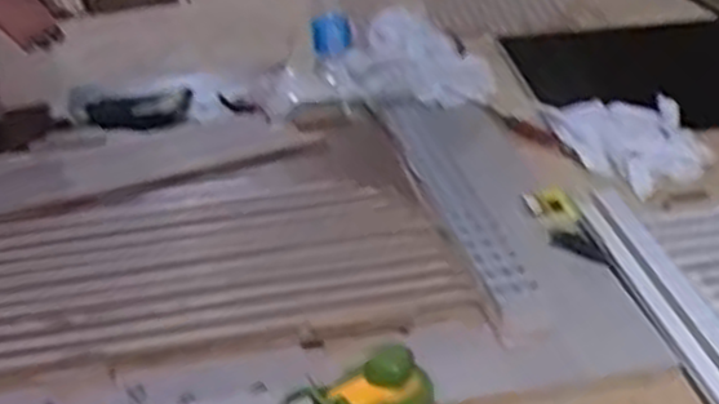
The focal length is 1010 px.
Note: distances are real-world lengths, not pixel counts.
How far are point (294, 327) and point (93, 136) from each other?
0.499m

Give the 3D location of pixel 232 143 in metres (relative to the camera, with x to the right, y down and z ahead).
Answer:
(-0.176, -0.081, 1.396)

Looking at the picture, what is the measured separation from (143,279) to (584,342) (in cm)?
46.9

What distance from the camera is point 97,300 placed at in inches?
41.98

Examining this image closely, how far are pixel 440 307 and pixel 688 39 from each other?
90.6 centimetres

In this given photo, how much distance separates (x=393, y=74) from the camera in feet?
5.041

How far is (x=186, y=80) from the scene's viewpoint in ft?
5.213

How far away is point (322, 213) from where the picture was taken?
3.951 feet

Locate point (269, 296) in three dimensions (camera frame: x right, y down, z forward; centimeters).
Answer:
(-9.8, 10.2, 109.0)

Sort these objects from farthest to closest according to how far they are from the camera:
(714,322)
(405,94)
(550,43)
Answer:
(550,43), (405,94), (714,322)

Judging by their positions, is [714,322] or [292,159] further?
[292,159]

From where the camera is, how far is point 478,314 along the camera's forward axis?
1043 millimetres

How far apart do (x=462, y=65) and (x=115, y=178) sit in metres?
0.552

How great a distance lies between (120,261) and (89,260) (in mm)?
34

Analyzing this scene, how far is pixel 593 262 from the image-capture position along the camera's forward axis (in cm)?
111.9

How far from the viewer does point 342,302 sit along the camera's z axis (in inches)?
42.62

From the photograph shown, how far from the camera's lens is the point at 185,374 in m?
0.981

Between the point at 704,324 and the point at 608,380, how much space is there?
129 mm

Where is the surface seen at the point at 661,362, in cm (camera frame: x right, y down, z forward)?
(29.0, 15.4, 98.0)

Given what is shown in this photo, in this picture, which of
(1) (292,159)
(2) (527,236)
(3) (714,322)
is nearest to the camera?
(3) (714,322)

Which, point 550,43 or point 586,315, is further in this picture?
point 550,43

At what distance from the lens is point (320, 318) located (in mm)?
1055

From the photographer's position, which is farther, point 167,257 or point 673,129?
point 673,129
